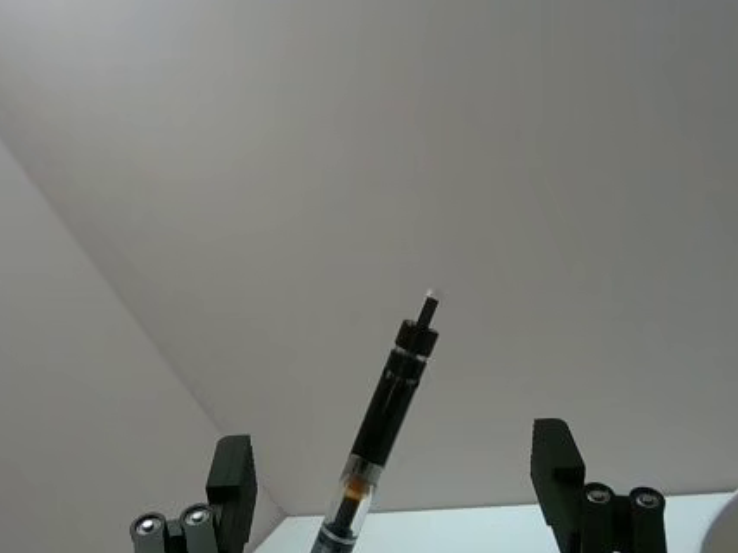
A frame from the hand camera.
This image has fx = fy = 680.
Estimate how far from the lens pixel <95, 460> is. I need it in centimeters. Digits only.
87.1

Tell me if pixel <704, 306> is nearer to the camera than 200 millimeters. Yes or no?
No.

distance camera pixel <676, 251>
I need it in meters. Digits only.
0.390

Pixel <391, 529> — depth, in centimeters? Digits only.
71.7

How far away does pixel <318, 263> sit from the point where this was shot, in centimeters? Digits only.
60.5

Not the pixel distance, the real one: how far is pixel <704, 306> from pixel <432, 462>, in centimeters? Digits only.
33.4

